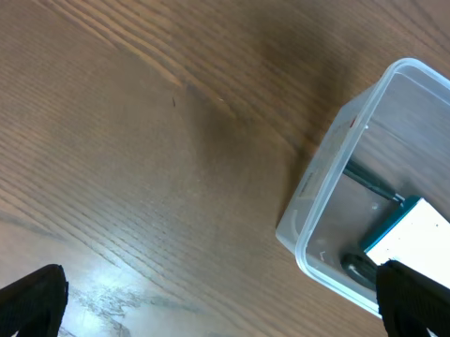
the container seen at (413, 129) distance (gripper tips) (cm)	33.1
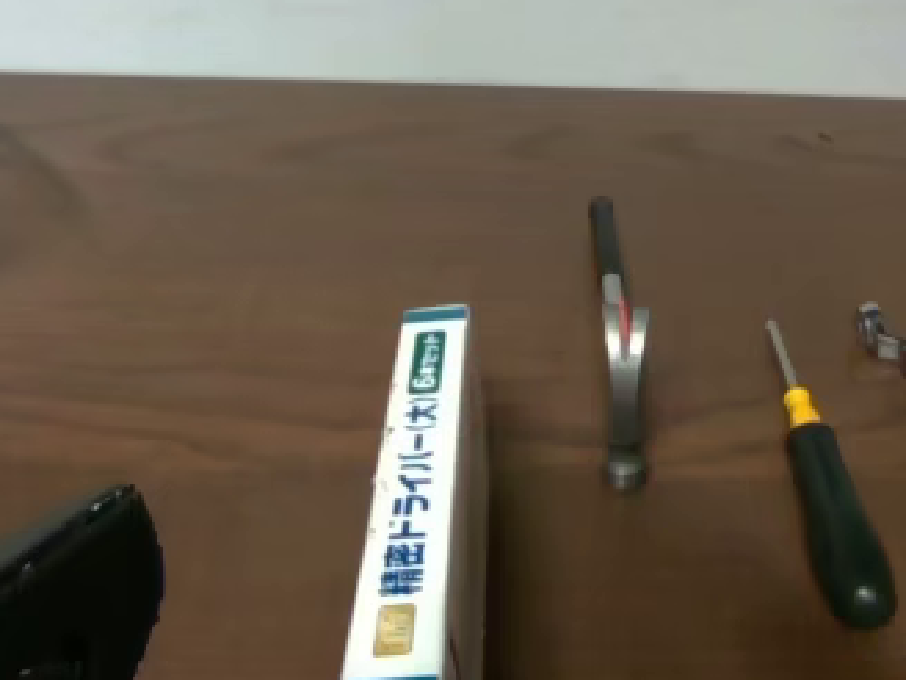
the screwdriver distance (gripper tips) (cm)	20.9
